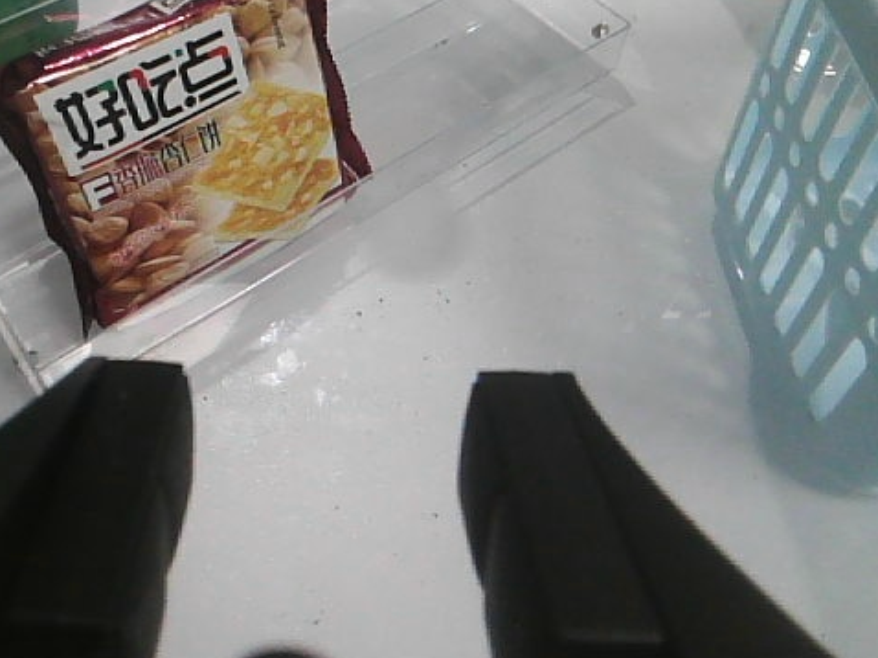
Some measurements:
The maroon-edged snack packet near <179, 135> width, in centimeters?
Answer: Around 13.4 centimeters, I'd say.
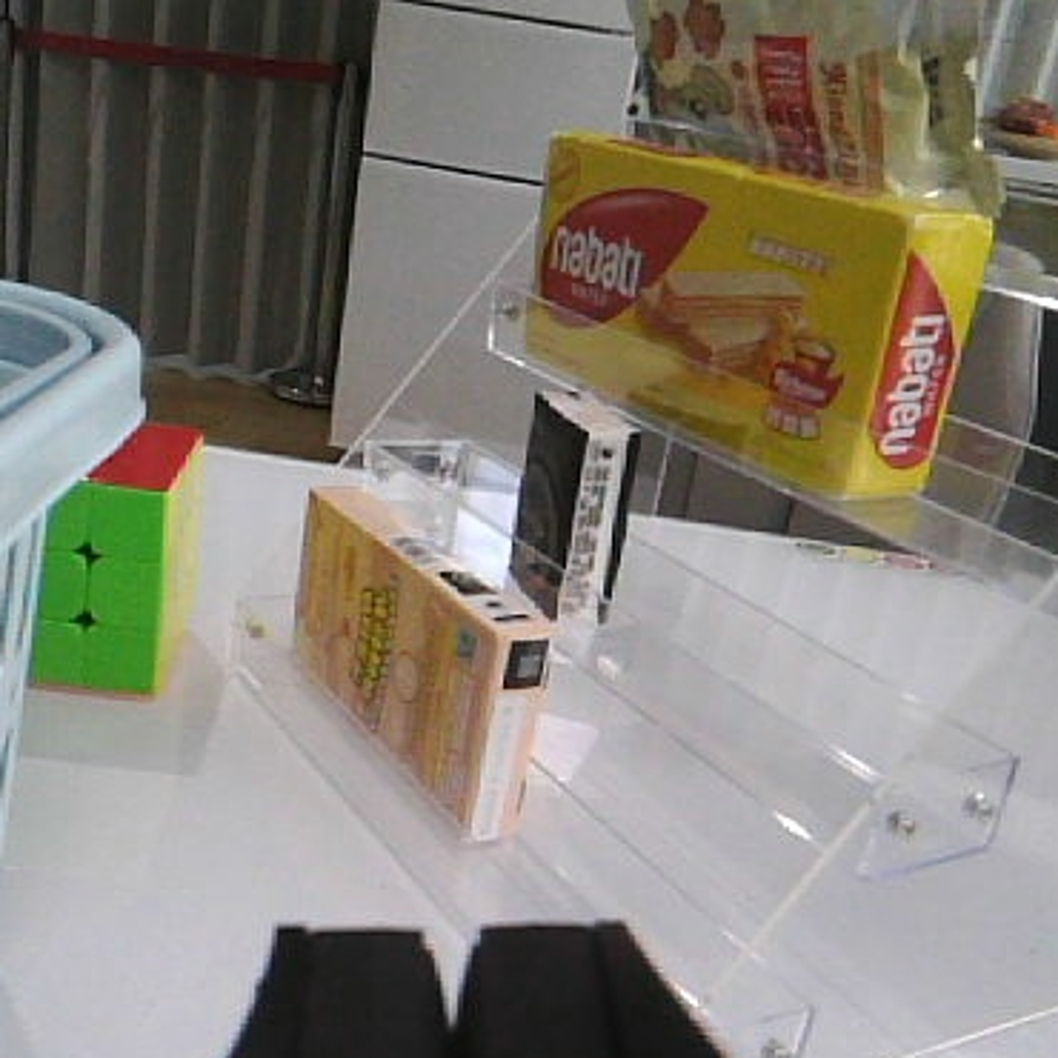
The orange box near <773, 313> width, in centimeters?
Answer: Around 9.1 centimeters, I'd say.
